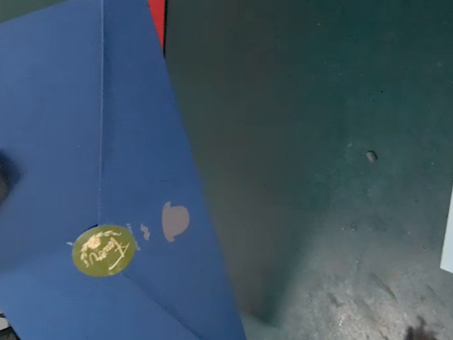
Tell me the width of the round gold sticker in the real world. ~1.3 inches
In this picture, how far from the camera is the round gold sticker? ~9.0 inches
